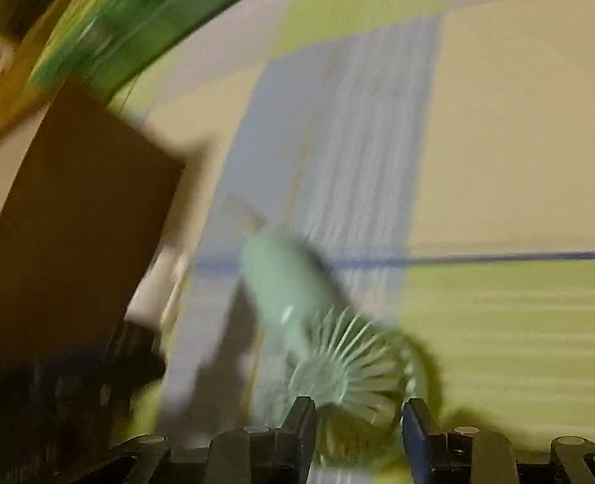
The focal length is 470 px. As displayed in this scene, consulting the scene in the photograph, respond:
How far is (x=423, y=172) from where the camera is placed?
233 mm

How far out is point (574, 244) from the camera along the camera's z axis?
6.83 inches

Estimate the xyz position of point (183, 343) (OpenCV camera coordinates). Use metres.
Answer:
(-0.071, 0.060, 0.283)

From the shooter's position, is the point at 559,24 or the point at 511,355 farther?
the point at 559,24

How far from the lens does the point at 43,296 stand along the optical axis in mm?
267

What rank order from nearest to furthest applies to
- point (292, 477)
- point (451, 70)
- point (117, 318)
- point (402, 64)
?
point (292, 477) < point (451, 70) < point (402, 64) < point (117, 318)

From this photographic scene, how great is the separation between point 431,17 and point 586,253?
0.19 metres

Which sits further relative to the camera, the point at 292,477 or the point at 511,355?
the point at 511,355

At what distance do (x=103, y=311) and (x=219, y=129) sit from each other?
15.8 centimetres

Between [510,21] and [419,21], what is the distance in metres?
0.06

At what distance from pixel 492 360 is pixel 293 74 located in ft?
0.81

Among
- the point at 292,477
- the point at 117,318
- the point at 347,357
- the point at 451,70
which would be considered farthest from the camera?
the point at 117,318

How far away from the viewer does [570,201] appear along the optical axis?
182 mm

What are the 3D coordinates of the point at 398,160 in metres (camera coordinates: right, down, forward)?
(0.052, -0.043, 0.246)

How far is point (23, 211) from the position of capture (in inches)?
10.16

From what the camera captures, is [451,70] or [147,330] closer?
[147,330]

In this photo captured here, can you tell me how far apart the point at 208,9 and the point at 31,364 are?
0.40m

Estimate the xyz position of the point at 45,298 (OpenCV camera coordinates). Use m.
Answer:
(-0.158, 0.031, 0.268)

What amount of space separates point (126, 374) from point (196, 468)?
13.1 centimetres

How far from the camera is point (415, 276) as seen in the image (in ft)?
0.69

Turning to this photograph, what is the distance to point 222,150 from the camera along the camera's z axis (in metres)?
0.34

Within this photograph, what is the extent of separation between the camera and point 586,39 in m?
0.21

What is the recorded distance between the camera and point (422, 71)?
264 mm
